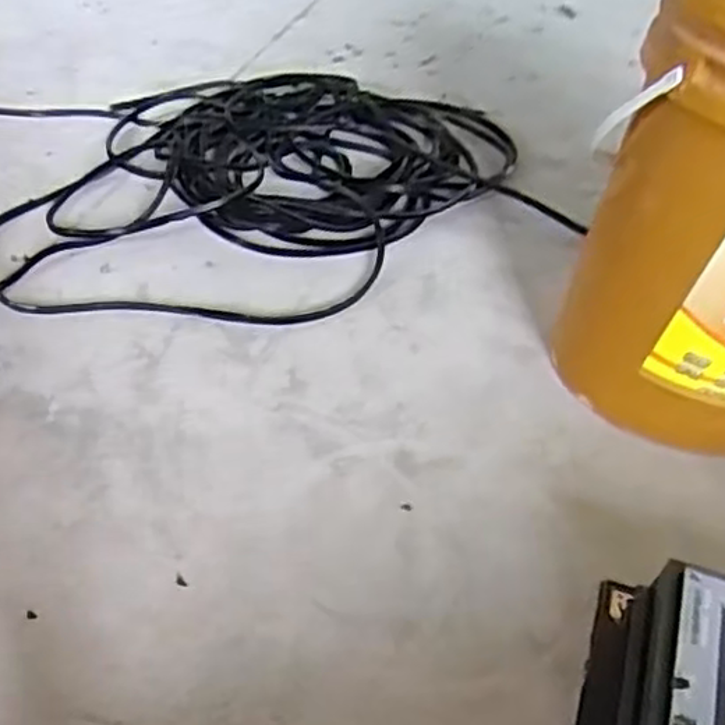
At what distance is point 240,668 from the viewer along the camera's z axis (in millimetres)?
592

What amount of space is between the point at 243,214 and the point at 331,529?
1.607ft

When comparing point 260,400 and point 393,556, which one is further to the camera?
point 260,400

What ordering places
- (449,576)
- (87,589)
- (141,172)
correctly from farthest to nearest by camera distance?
1. (141,172)
2. (449,576)
3. (87,589)

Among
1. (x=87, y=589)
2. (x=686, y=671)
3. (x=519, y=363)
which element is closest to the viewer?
(x=686, y=671)

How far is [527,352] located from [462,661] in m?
0.39

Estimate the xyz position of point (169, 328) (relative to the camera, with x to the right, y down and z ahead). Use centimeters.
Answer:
(-21.7, -3.7, 90.7)

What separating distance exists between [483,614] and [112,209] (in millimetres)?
731

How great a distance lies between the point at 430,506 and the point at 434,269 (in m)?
0.38

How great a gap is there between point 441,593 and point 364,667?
0.10m

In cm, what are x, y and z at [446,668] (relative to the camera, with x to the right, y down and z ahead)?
(6.6, 23.8, 62.0)

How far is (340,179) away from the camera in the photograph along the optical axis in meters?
1.15

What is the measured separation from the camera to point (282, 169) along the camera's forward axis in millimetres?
1171

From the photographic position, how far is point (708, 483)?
82.1 cm

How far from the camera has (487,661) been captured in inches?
24.92

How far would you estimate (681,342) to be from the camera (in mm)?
791

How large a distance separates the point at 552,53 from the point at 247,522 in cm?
123.3

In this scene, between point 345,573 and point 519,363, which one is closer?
point 345,573

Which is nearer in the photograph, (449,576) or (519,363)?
(449,576)

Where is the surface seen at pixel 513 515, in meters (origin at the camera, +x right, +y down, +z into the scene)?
(0.131, 0.141, 0.752)

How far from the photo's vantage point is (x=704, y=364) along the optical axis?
2.598 feet

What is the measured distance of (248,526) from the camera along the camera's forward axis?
69.9 centimetres

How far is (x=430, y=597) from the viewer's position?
0.67 m
